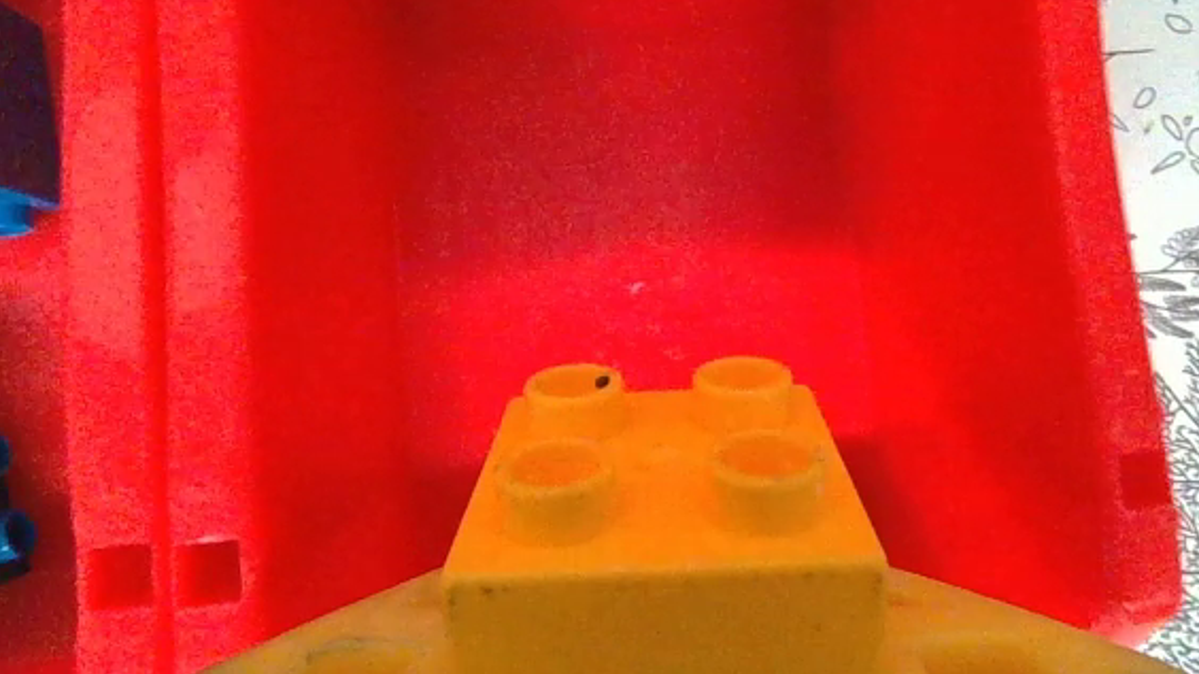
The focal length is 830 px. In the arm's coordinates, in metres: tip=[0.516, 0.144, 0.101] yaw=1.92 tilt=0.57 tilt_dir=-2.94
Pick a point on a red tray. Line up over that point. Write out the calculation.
Red tray: pixel (974, 198)
Spot straight below the gripper: (671, 598)
Error right in the picture ≈ 0.051 m
Error up in the picture ≈ 0.052 m
Picture right, in the arm's axes = (cos(yaw), sin(yaw)) = (cos(1.92), sin(1.92)) = (-0.342, 0.940)
Picture up, in the arm's axes = (-sin(yaw), cos(yaw)) = (-0.940, -0.342)
Move = error right * picture right + error up * picture up = 0.051 * (-0.342, 0.940) + 0.052 * (-0.940, -0.342) = (-0.066, 0.030) m
New position = tip + move = (0.516, 0.144) + (-0.066, 0.030) = (0.450, 0.174) m
Distance to move = sqrt((-0.066)^2 + 0.030^2) = 0.072 m
Lined up before moving (within 0.02 m)? 0.072 >= 0.02, so no
